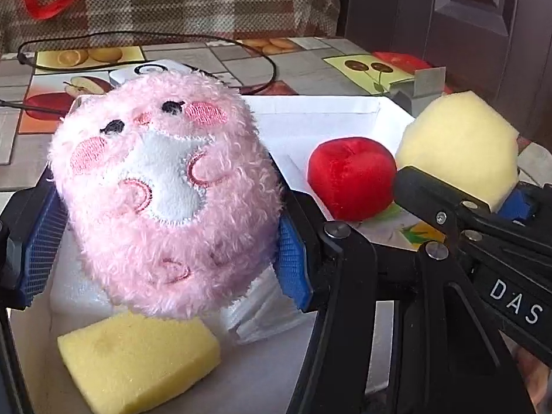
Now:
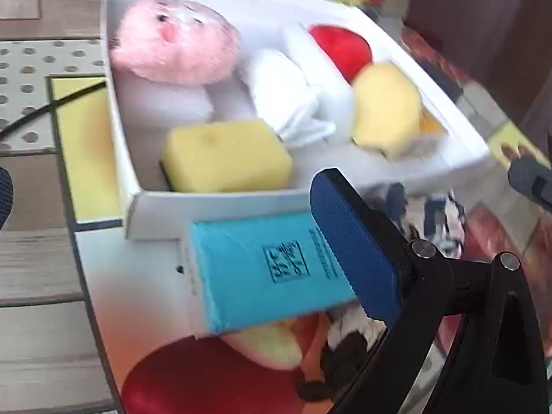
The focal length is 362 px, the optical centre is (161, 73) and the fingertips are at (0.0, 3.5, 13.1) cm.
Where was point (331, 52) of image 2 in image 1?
[336, 186]
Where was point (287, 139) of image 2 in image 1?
[244, 331]
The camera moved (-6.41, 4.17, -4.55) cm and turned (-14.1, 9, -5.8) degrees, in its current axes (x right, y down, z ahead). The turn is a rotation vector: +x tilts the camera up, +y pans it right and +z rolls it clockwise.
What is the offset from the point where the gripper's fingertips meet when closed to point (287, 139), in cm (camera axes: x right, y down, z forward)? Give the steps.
In image 1: (244, 331)
Lens distortion: large, but it has little effect on this depth
With the camera's turn undone = (244, 331) rotated by (14.1, -9, 5.8) degrees = (161, 215)
Shift in x = 161 - 287 = -126 px
Pixels from centre = 161 - 161 = 0 px
Depth = (focal length * move right - pixels from centre * move ahead) / shift = (362 * (-6.41) - 0 * (-4.55)) / (-126) = (-2320.42 - 0) / (-126) = -2320.42 / (-126) = 18.4 cm
Right of the camera ~ 6.7 cm
Down from the camera ~ 3.5 cm
Offset = (right, down, depth) - fingertips = (6.7, 3.5, 18.4) - (0.0, 3.5, 13.1) = (6.7, 0.0, 5.3) cm
Would the fingertips close on that exact spot? no
